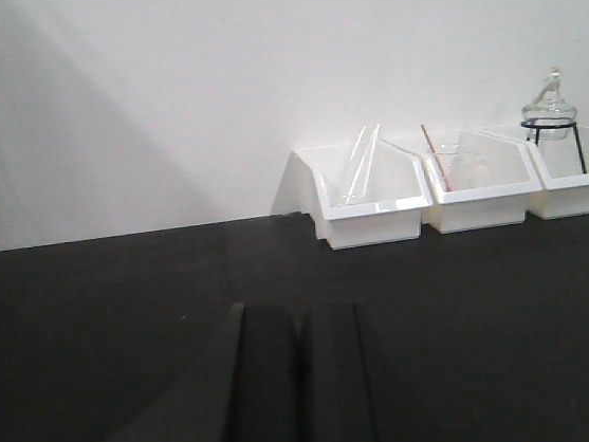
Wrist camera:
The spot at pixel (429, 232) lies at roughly 0.75 m from the camera.
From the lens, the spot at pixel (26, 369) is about 0.50 m away.
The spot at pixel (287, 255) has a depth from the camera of 0.72 m.
